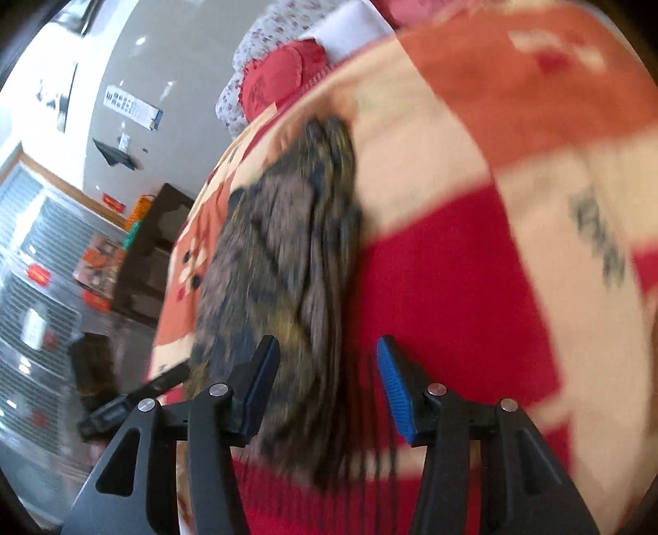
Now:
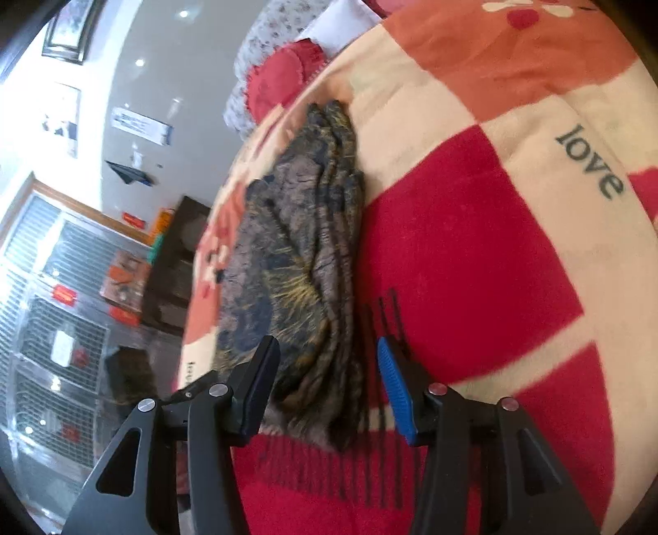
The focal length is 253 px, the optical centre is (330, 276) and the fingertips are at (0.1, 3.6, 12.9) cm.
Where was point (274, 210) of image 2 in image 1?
[261, 230]
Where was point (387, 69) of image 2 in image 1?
[398, 92]
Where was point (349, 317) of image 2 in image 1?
[337, 370]
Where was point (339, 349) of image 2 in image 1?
[325, 400]
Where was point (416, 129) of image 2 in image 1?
[424, 167]
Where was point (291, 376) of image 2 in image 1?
[277, 424]
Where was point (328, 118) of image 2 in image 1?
[328, 136]
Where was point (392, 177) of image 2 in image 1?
[393, 218]
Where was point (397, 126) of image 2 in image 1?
[404, 160]
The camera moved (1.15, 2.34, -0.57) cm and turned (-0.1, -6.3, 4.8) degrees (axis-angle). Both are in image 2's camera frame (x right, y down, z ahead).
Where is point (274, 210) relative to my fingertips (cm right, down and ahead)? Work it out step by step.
In image 1: (261, 230)
Lens distortion: small
With the camera's turn undone = (261, 230) rotated by (0.1, 6.3, -4.8) degrees = (287, 235)
Shift in y = 235 - 210 = 25 px
Pixels from centre = 235 - 276 = -41 px
Depth = (focal length × move down - pixels from centre × move ahead) / shift = (253 × 2.34 - (-41) × (-0.57)) / 25 = (592.02 - 23.37) / 25 = 568.65 / 25 = 22.7 cm
Right of the camera ≈ -5.2 cm
Down from the camera ≈ -6.2 cm
Offset = (right, down, depth) - fingertips = (-5.2, -6.2, 22.7) - (0.1, 3.6, 12.9) = (-5.3, -9.8, 9.8) cm
If I closed now, would that point be between the fingertips? no
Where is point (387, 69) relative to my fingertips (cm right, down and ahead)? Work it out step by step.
In image 1: (398, 92)
Lens distortion: too large to triangulate
Estimated depth ≈ 17.0 cm
Right of the camera ≈ 5.2 cm
Down from the camera ≈ -18.9 cm
Offset = (right, down, depth) - fingertips = (5.2, -18.9, 17.0) - (0.1, 3.6, 12.9) = (5.1, -22.5, 4.1) cm
If I closed now, would that point be between the fingertips? no
